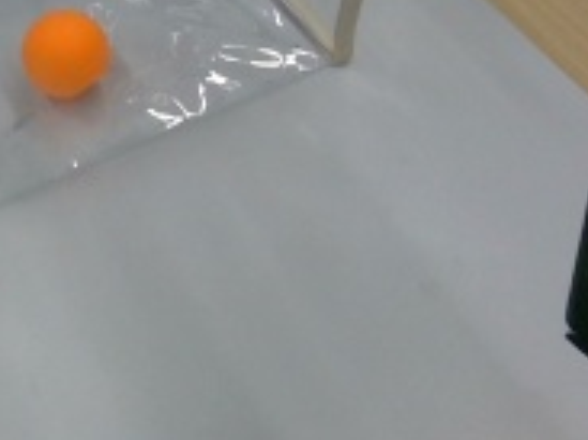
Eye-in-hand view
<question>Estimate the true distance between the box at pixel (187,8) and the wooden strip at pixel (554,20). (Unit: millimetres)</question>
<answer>around 216 millimetres</answer>
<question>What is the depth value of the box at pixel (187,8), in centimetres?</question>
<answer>around 35.6 centimetres</answer>
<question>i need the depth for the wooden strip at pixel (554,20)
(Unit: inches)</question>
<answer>around 16.7 inches</answer>
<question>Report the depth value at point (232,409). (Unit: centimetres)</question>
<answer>around 26.2 centimetres</answer>
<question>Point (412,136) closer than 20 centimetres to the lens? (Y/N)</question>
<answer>N</answer>
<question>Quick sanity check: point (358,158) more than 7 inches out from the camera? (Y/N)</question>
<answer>Y</answer>
